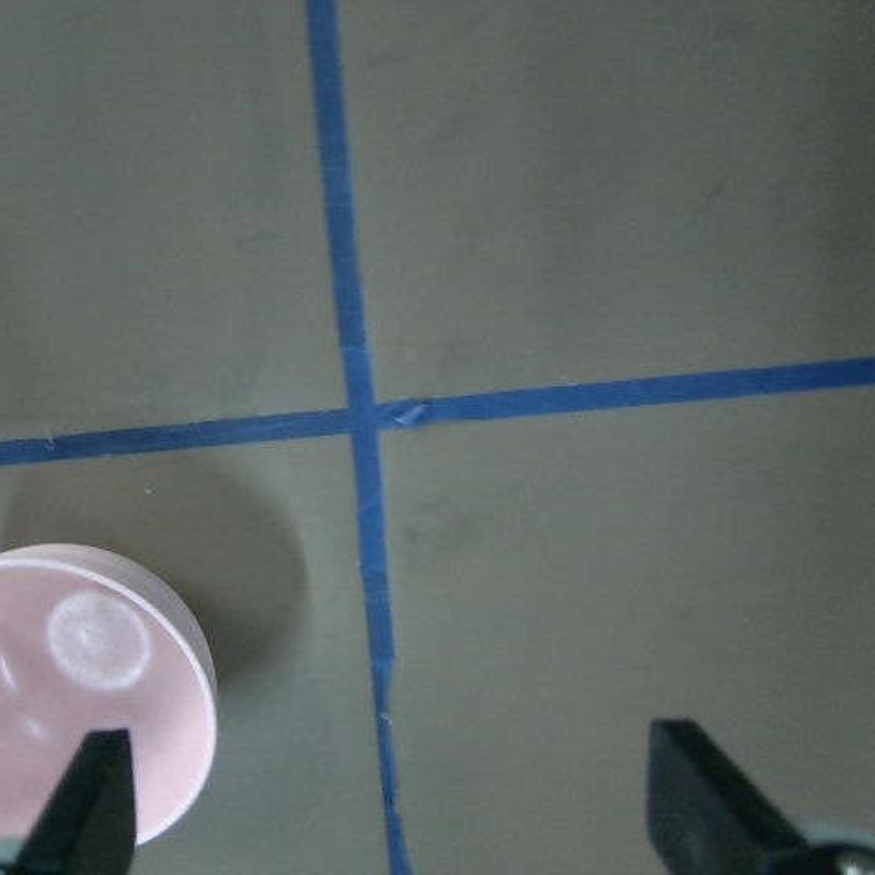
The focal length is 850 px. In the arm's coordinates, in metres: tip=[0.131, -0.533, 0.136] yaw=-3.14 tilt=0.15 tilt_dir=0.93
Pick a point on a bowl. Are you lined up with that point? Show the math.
Bowl: pixel (50, 642)
Spot straight below the gripper: (397, 499)
Offset right in the image: about -0.140 m
Offset up in the image: about -0.063 m
Image right, in the arm's axes = (cos(yaw), sin(yaw)) = (cos(-3.14), sin(-3.14)) = (-1.000, -0.002)
Image up, in the arm's axes = (-sin(yaw), cos(yaw)) = (0.002, -1.000)
Move = offset right * image right + offset up * image up = -0.140 * (-1.000, -0.002) + (-0.063) * (0.002, -1.000) = (0.140, 0.063) m
Goal = tip + move = (0.131, -0.533) + (0.140, 0.063) = (0.271, -0.470) m
Length of the move = sqrt(0.140^2 + 0.063^2) = 0.154 m
Lined up (within 0.02 m)? 0.154 >= 0.02, so no
